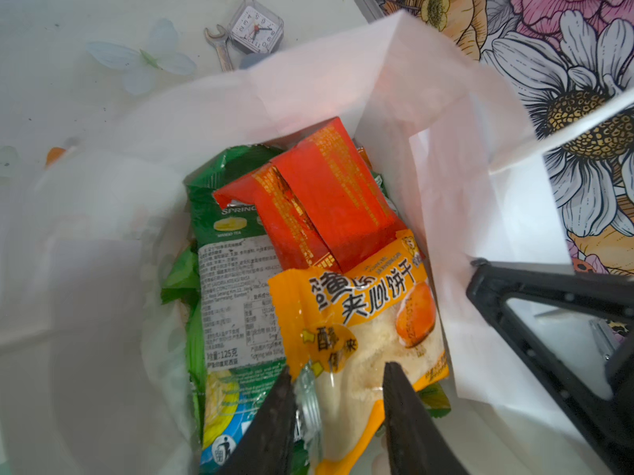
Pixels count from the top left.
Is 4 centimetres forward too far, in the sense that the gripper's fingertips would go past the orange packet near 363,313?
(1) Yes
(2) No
1
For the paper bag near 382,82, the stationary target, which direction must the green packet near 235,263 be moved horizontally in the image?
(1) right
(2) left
1
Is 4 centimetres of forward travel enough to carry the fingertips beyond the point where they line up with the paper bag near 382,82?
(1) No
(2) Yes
1
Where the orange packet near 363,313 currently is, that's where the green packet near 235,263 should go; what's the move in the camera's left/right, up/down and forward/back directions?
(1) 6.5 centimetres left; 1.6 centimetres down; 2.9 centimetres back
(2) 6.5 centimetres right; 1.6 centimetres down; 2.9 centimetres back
2
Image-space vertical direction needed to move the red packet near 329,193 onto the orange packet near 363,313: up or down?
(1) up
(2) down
2
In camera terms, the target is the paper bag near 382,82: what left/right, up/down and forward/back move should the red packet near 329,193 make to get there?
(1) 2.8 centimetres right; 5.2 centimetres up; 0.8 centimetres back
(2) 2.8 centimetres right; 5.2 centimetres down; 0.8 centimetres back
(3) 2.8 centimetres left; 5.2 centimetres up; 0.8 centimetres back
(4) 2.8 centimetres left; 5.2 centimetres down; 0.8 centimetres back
1
